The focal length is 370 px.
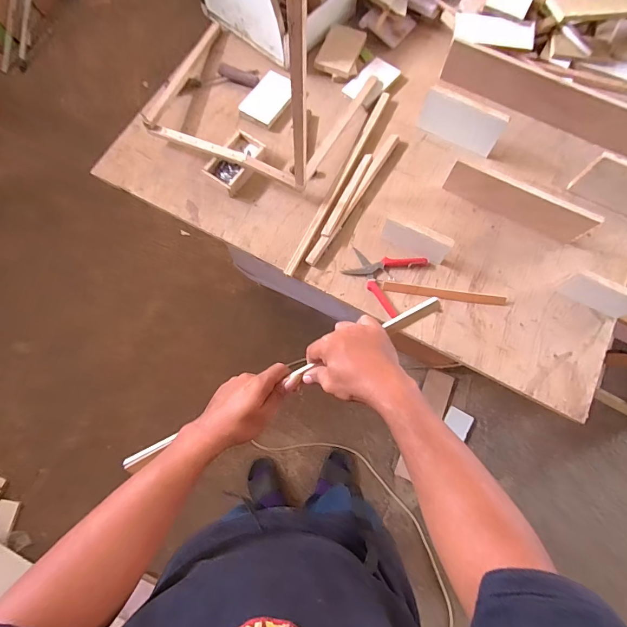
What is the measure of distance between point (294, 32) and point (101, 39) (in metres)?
1.860

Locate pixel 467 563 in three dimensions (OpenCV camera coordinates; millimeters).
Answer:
(137, 224, 330)

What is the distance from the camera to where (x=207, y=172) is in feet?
2.637

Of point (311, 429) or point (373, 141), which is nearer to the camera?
point (373, 141)

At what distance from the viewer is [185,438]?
0.435m

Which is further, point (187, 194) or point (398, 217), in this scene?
point (187, 194)

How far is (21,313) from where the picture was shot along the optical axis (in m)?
1.440

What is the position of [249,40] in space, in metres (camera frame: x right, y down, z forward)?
(-0.165, -0.702, 0.948)

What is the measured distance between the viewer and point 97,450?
1.342 metres

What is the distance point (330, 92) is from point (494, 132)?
0.401 metres

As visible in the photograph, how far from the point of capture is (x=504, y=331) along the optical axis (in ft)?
2.520

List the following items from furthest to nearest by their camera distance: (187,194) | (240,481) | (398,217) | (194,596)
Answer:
(240,481), (187,194), (398,217), (194,596)

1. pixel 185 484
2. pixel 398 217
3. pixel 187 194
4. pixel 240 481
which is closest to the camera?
pixel 185 484

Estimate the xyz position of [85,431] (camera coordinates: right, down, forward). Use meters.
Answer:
(-0.838, 0.432, 1.354)

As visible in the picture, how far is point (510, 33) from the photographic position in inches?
35.06

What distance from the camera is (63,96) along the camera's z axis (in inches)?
60.13

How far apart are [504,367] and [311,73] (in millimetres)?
832

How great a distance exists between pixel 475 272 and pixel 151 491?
0.724 m

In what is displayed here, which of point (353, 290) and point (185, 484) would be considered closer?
point (185, 484)

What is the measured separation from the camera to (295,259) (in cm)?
79.2

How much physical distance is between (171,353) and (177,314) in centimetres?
16.1

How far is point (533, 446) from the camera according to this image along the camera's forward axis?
137.4 cm

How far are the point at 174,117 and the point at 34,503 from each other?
1.326m
